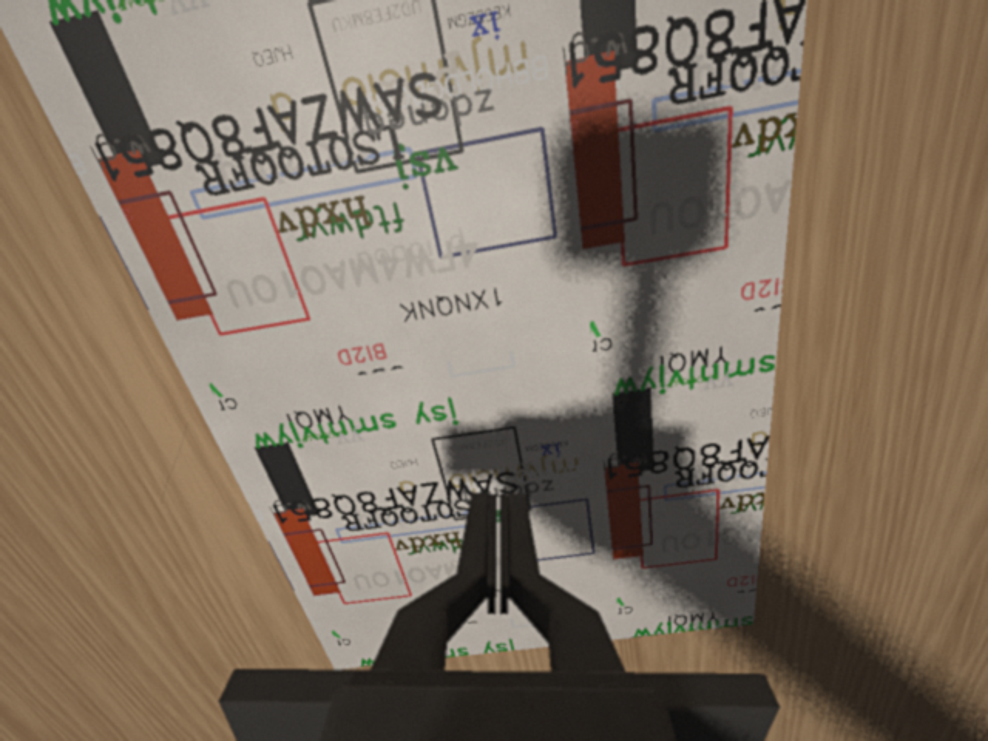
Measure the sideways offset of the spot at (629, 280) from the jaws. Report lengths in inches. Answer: 1.7 inches to the right.
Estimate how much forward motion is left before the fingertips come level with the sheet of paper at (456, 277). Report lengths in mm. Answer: ~57 millimeters.
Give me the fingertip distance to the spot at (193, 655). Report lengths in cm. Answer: ~22.3 centimeters.
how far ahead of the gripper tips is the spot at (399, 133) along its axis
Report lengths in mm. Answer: ~58 millimeters.
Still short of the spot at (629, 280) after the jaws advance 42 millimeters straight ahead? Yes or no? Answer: Yes.
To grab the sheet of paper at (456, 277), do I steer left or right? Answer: Left.
